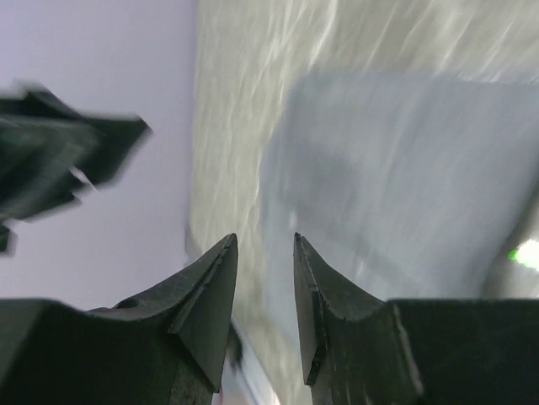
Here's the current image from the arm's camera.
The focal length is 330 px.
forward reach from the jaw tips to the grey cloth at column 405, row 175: 8 cm
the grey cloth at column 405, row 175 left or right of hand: right
